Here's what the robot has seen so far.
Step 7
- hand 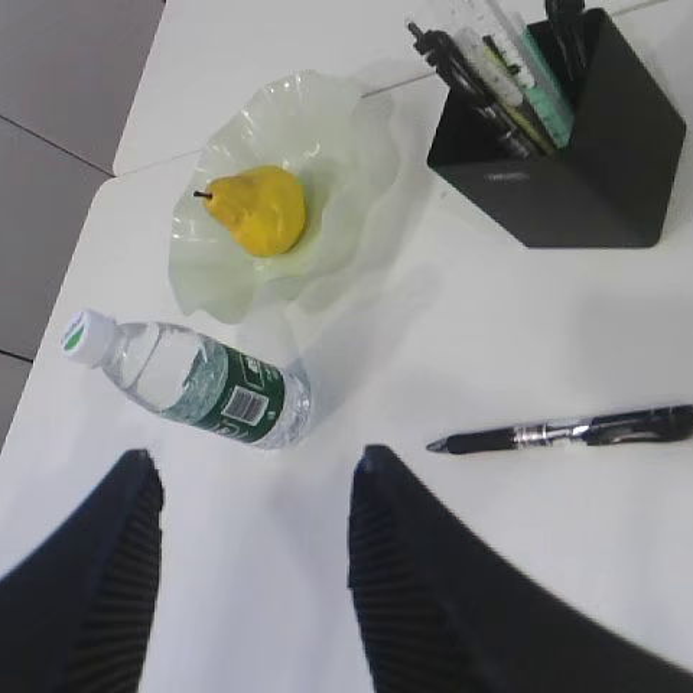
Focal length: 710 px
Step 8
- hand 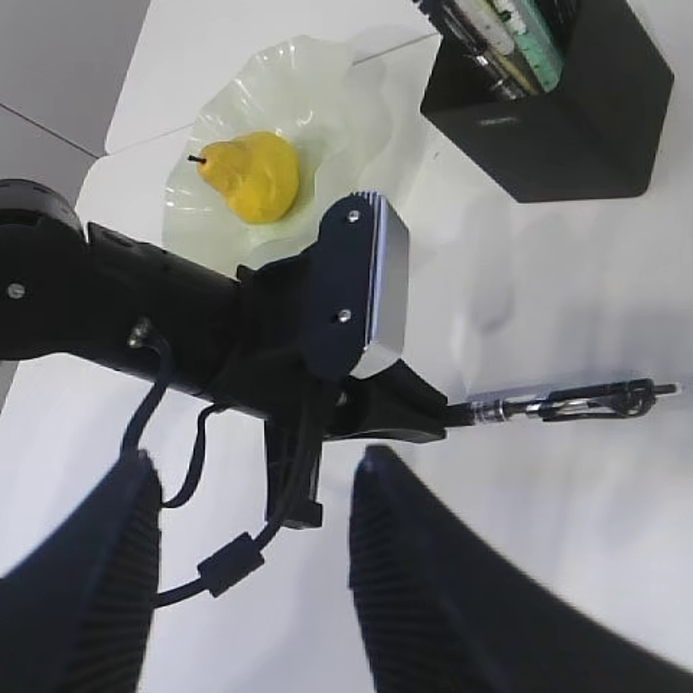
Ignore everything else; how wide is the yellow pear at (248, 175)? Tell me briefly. The yellow pear at (248, 175): about 70 mm.
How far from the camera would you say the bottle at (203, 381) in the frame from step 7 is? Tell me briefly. The depth is 441 mm.
